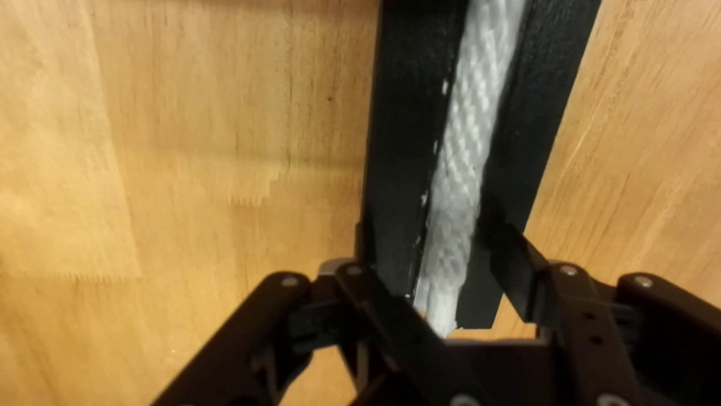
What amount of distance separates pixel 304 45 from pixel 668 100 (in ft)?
0.58

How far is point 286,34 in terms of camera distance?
0.598 feet

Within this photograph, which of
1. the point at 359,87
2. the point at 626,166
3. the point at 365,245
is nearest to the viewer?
the point at 365,245

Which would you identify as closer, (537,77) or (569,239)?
(537,77)

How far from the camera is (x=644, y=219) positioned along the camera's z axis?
0.24 m

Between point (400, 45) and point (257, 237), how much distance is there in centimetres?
14.7

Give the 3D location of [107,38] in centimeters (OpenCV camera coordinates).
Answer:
(-11.2, -7.3, 18.2)

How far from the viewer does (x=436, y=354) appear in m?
0.08

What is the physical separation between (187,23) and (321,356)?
223 mm

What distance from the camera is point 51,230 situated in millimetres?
232

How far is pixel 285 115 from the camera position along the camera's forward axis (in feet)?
0.66

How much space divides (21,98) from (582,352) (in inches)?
9.67

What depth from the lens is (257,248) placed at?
24.3 centimetres

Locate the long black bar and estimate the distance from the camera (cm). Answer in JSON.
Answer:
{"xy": [406, 129], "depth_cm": 14.4}

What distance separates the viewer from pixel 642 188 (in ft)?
0.74

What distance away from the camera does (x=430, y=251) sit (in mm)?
170

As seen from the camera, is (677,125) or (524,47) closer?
(524,47)

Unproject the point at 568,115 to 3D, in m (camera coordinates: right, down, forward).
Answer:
(0.101, -0.044, 0.203)

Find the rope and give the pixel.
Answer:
[465,152]
